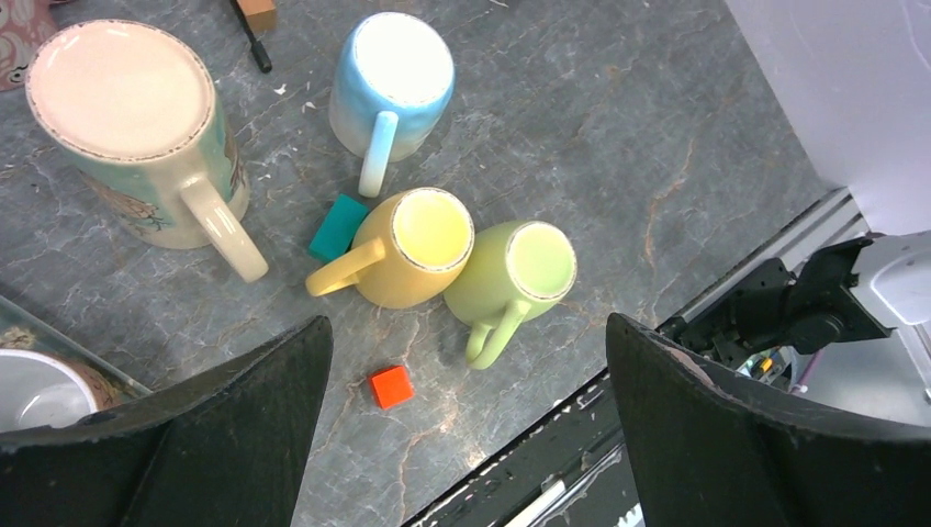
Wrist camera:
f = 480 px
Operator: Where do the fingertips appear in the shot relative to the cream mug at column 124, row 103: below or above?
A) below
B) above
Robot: A
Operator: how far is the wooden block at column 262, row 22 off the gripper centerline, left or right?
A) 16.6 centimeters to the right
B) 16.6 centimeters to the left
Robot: B
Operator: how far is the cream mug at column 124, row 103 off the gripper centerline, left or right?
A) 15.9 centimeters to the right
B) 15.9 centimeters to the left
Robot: B
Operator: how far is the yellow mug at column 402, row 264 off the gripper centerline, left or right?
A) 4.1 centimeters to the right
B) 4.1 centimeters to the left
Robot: B
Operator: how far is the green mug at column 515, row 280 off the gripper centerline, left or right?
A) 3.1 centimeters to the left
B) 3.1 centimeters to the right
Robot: B
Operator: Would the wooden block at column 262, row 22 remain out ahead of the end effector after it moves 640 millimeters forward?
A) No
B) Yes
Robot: A
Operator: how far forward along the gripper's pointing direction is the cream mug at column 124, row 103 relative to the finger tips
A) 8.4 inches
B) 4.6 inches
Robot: B
